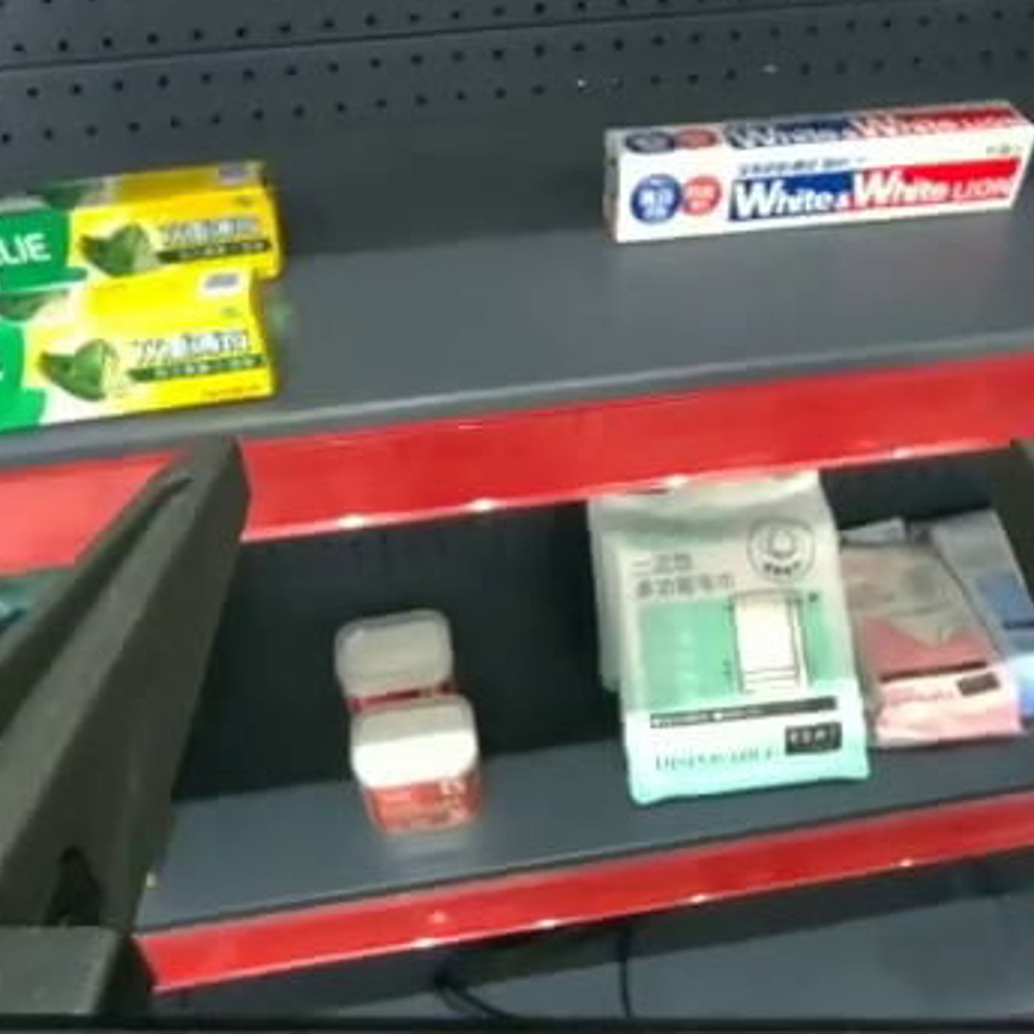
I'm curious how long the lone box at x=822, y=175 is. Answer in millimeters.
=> Approx. 210mm
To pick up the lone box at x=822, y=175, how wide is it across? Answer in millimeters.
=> Approx. 54mm
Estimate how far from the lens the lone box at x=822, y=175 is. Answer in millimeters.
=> Approx. 476mm
